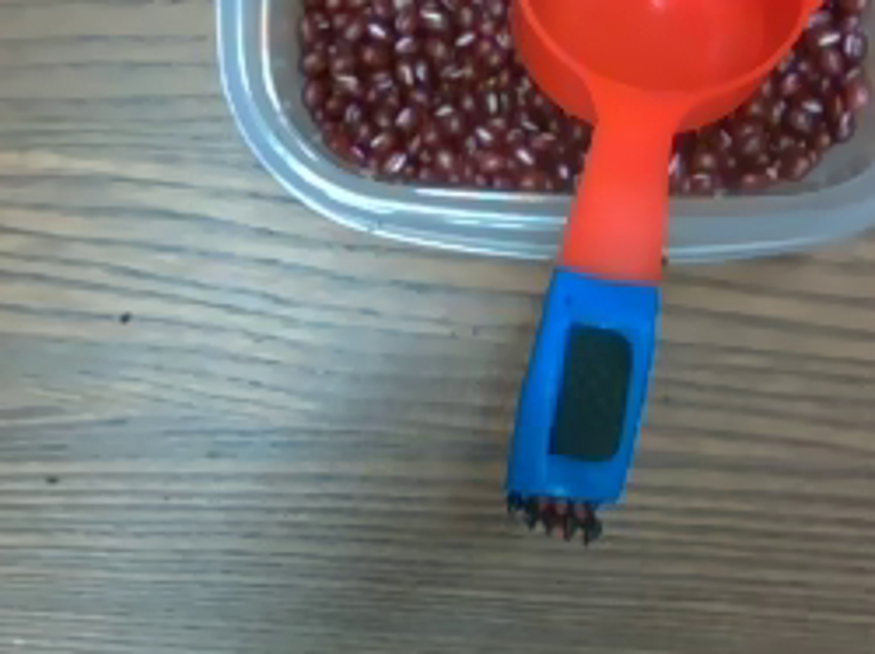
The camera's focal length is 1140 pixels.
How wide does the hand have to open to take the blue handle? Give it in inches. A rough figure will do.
1 inch.
